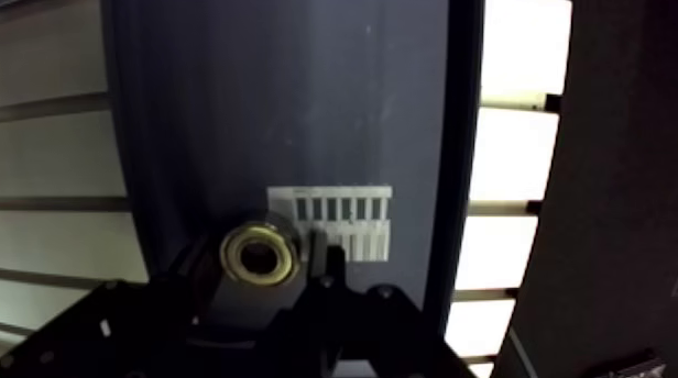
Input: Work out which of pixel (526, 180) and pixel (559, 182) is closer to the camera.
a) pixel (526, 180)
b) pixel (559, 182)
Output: a
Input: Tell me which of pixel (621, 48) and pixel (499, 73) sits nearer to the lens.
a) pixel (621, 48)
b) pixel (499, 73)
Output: b
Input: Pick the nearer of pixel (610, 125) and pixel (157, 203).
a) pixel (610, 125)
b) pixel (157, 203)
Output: b
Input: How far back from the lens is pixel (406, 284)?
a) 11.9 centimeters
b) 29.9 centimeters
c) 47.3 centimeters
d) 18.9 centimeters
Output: d
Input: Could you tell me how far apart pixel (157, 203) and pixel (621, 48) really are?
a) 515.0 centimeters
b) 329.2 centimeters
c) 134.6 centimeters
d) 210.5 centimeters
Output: c
